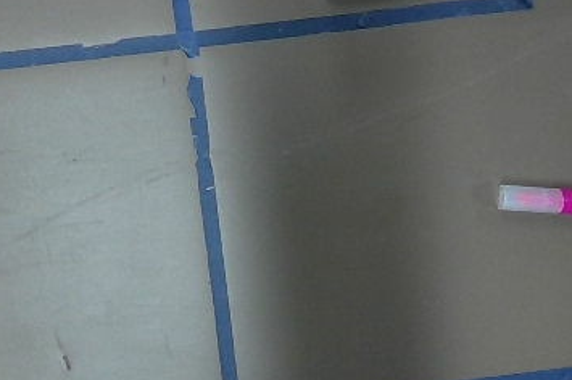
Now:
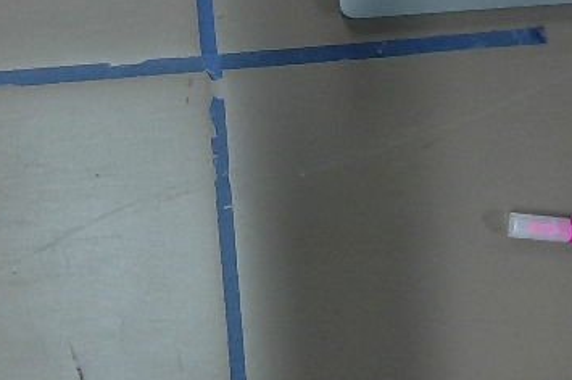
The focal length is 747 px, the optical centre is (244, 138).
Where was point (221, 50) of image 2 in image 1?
[197, 27]
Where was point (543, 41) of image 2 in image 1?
[530, 6]
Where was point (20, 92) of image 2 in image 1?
out of view
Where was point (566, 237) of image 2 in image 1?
[558, 208]
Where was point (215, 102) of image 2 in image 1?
[193, 80]
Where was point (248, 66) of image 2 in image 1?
[226, 43]
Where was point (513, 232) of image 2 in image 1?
[503, 205]
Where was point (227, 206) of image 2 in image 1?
[210, 188]
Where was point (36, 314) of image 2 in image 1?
[19, 304]
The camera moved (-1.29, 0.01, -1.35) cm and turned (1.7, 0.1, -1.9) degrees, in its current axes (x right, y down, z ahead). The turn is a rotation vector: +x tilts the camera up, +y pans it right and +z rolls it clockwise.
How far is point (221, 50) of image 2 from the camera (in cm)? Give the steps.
Match in image 1: (197, 27)
Lens distortion: small
Without the rotation = (197, 27) rotated by (-1.7, -0.1, 1.9) degrees = (199, 48)
Shift in x = 199 - 221 = -22 px
Pixels from centre = 199 - 244 = -45 px
Depth = (focal length * move right - pixels from centre * move ahead) / shift = (747 * (-1.29) - (-45) * (-1.35)) / (-22) = (-963.63 - 60.75) / (-22) = -1024.38 / (-22) = 46.6 cm
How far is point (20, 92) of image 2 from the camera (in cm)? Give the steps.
Match in image 1: out of view, so can't triangulate
Depth ~ 46.6 cm
